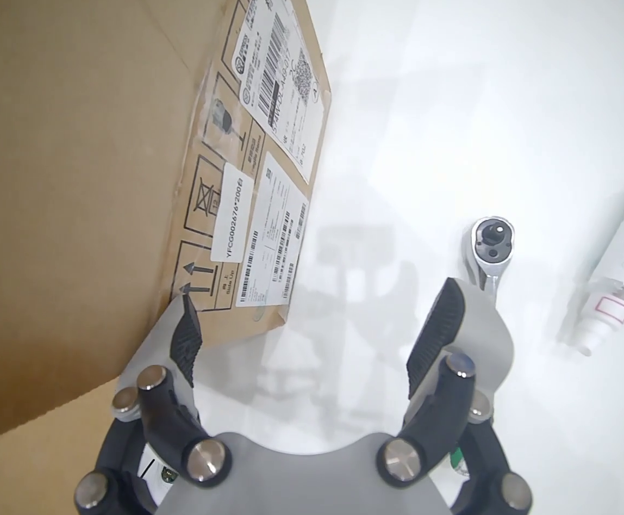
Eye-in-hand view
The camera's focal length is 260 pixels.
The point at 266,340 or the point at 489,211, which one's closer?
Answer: The point at 489,211.
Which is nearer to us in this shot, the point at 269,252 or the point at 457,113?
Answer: The point at 269,252.
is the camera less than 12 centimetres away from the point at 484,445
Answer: Yep.
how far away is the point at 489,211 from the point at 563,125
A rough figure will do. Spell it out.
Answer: Ten centimetres.
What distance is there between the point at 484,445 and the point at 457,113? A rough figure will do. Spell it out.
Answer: Twenty-six centimetres.
